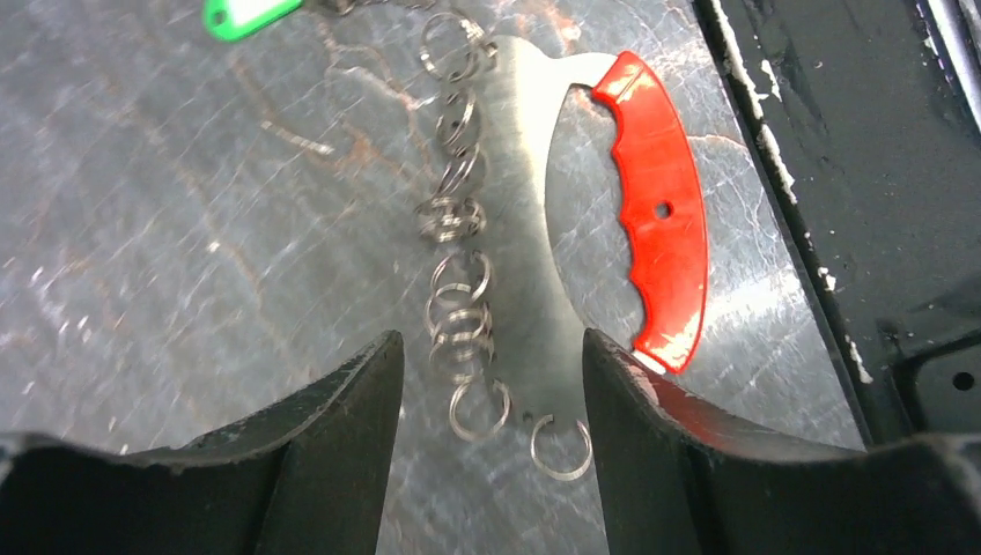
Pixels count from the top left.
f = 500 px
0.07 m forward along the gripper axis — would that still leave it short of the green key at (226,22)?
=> yes
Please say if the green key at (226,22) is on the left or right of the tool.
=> left
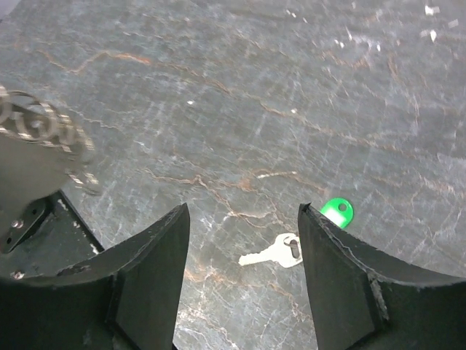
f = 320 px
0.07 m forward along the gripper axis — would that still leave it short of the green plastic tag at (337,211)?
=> no
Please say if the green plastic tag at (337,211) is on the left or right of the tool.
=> right
